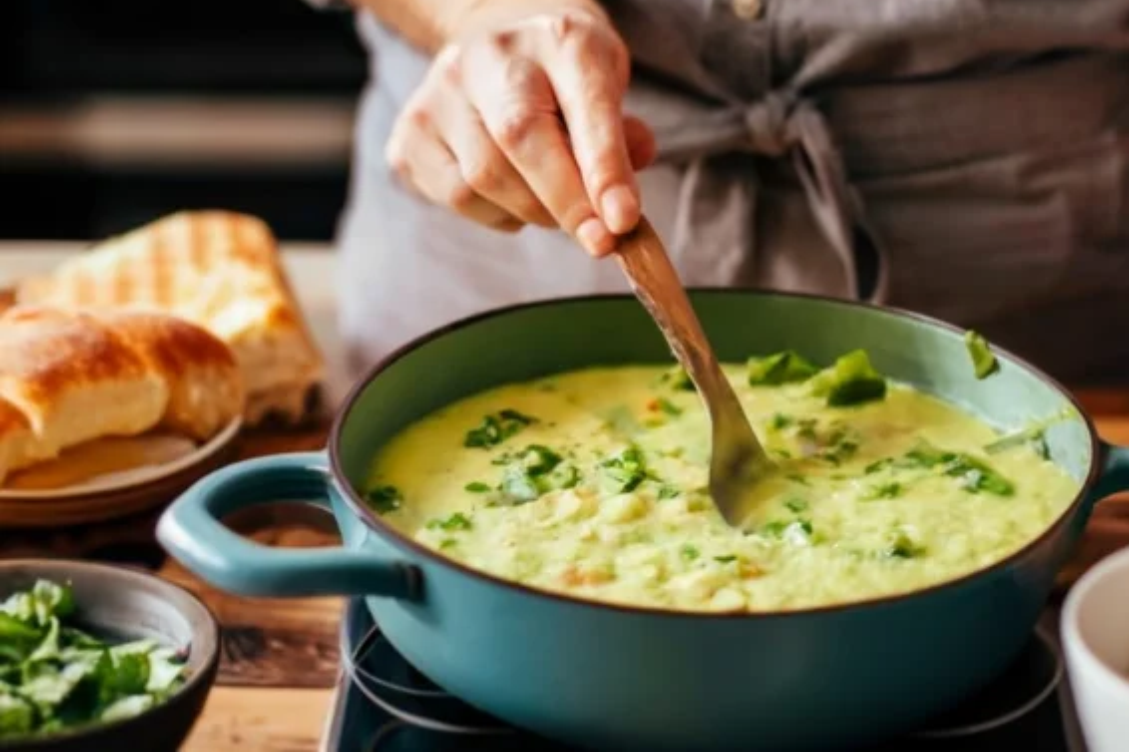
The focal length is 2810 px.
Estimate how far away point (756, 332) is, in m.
1.16
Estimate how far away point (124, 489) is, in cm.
112.7
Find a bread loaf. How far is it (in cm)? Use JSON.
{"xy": [208, 296], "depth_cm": 130.6}
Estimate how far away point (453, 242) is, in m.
1.41
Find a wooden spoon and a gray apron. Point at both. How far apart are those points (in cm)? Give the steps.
Wooden spoon: pixel (703, 370), depth: about 105.7 cm
Gray apron: pixel (860, 216), depth: about 131.5 cm
Gap in the image plane: about 9.8 cm
Depth gap = 131.5 - 105.7 = 25.8 cm
Total distance = sqrt(gap in the image plane^2 + depth gap^2) = sqrt(9.8^2 + 25.8^2) = 27.6 cm
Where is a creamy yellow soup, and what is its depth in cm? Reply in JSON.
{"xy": [659, 517], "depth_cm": 100.9}
